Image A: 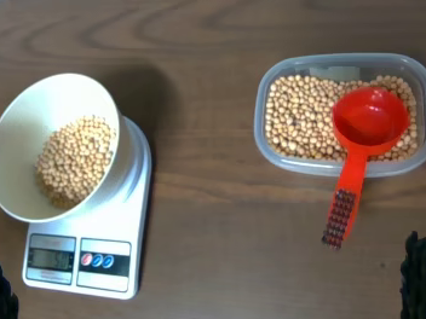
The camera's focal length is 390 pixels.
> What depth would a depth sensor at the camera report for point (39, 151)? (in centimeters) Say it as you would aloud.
forty-eight centimetres
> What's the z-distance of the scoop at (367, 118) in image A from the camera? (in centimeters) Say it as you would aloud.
thirty-eight centimetres
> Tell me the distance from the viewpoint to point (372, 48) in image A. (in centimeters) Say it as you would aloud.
forty-six centimetres
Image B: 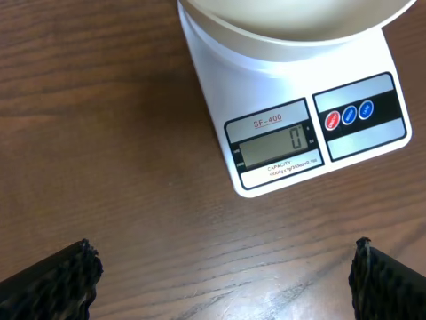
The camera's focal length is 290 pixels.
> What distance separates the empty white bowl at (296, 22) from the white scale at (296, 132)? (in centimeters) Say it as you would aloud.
eight centimetres
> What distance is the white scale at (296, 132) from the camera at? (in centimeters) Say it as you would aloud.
twenty-two centimetres
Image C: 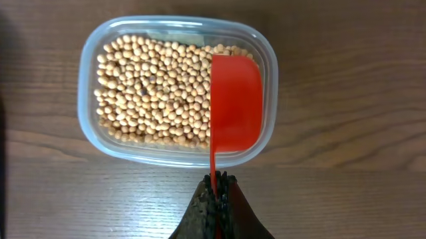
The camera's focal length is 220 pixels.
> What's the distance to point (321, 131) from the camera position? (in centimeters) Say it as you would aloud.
twenty-four centimetres
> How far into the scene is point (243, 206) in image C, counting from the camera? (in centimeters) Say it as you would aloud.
seven centimetres
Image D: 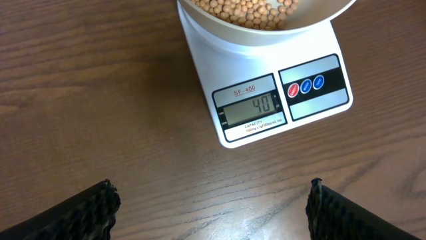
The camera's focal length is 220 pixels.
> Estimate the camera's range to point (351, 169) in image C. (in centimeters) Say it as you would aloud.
twenty-four centimetres
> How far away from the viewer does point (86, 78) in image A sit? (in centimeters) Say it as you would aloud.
forty-two centimetres
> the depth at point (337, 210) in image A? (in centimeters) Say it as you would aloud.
thirty-four centimetres
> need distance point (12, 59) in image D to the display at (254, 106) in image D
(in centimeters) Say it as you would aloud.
twenty-seven centimetres
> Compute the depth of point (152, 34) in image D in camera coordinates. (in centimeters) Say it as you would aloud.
twenty-four centimetres
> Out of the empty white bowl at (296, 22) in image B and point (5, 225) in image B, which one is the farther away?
point (5, 225) in image B
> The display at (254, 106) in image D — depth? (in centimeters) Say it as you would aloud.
twenty-two centimetres
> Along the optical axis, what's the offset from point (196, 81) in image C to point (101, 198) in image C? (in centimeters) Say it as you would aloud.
five centimetres
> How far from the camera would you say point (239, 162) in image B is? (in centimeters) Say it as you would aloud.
twenty-two centimetres
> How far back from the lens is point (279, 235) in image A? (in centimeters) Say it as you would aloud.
forty-two centimetres
